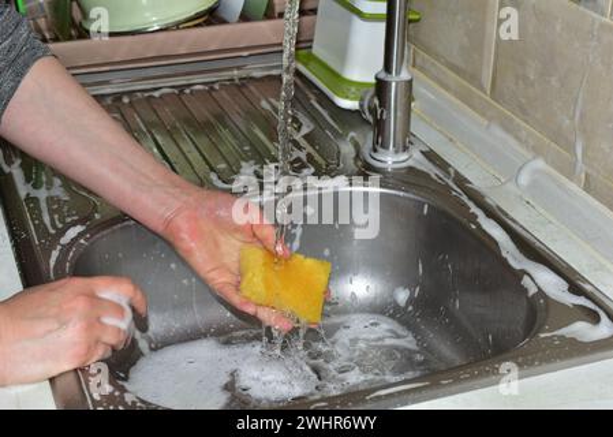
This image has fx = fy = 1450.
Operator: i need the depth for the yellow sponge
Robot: About 4.1 ft
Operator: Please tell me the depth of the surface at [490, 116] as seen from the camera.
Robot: About 4.5 ft
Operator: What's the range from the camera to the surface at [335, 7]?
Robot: About 4.8 ft
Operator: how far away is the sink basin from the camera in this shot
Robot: About 4.5 ft
